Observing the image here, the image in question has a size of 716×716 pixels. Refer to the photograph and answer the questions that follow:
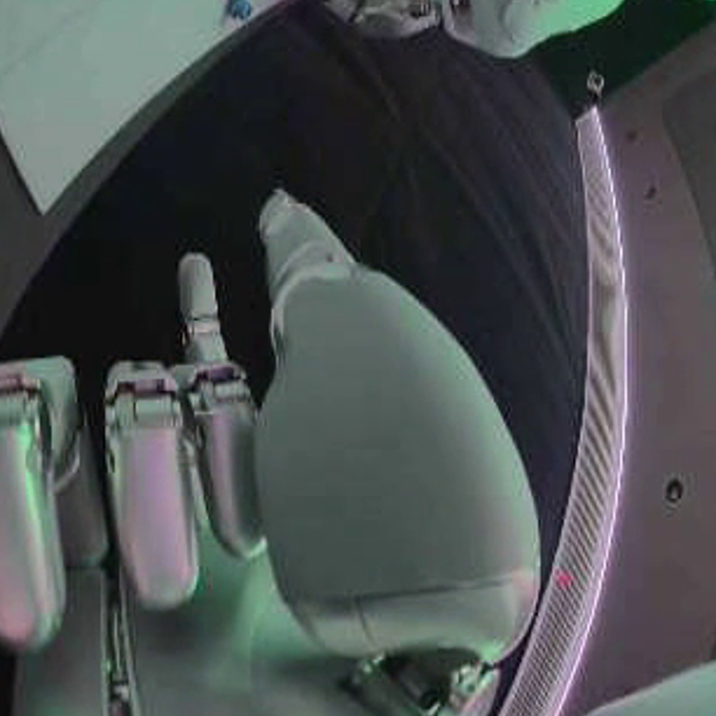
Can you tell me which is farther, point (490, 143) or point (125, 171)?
point (490, 143)

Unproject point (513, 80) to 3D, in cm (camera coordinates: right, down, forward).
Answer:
(88.6, -111.0, 132.6)

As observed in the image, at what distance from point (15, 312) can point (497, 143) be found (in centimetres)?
144.9

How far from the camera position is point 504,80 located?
1.272m

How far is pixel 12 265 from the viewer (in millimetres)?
131

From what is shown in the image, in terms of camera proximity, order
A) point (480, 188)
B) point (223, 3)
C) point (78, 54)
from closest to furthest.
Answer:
point (78, 54) → point (223, 3) → point (480, 188)

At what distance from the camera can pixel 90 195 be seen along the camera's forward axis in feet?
0.638

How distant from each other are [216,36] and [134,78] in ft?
0.392

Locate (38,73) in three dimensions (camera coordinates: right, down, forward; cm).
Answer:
(-14.9, -11.4, 7.2)

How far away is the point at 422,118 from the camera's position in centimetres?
92.7

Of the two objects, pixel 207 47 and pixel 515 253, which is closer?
pixel 207 47

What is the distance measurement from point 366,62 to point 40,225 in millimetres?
973

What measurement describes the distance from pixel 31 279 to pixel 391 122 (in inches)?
36.64

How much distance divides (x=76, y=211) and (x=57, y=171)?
2.81 inches

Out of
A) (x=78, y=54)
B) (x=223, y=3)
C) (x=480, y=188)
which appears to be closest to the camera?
(x=78, y=54)

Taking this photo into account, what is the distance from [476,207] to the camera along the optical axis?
0.985m

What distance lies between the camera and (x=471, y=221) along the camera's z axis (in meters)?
0.965

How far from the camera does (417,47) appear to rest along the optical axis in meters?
0.992

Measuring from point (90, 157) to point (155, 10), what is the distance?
104mm

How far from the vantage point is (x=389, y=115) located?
0.837 m

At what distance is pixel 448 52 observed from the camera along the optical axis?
3.583 feet

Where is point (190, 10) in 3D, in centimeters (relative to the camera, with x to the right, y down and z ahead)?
(-11.8, -22.4, 16.2)

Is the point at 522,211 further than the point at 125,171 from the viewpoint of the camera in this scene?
Yes
